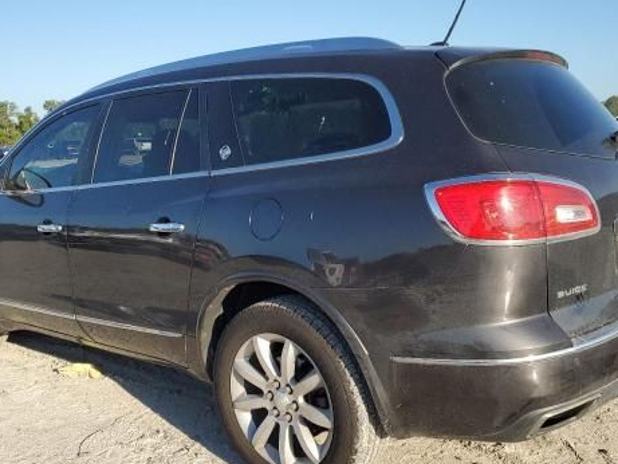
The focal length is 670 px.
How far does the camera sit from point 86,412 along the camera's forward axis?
3812mm

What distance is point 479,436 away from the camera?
2.47 metres

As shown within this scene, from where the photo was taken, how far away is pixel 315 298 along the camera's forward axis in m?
2.65

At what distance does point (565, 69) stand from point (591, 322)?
130 cm

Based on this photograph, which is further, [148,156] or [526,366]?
[148,156]

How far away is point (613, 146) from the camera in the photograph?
2865 mm

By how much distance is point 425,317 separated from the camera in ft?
7.96

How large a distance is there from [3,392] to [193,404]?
129 centimetres

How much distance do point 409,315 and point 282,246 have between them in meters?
0.61

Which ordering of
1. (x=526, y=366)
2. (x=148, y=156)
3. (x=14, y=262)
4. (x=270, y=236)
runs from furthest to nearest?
(x=14, y=262) > (x=148, y=156) > (x=270, y=236) > (x=526, y=366)

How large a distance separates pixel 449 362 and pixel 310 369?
0.65 meters

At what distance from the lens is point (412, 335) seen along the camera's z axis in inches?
96.8

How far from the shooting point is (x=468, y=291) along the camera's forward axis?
92.3 inches

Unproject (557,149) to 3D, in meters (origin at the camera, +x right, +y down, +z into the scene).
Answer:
(0.94, -0.31, 2.59)

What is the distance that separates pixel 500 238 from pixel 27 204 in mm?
3043

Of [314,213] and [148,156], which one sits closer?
[314,213]

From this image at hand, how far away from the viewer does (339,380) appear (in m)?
2.62

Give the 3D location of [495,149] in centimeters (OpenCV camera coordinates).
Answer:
(67, -30, 245)

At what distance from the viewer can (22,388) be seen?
4225 millimetres

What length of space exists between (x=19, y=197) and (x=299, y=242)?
241 centimetres

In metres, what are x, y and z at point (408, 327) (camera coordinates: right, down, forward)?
(0.36, 0.35, 2.46)

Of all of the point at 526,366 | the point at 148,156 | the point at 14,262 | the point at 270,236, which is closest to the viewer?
the point at 526,366
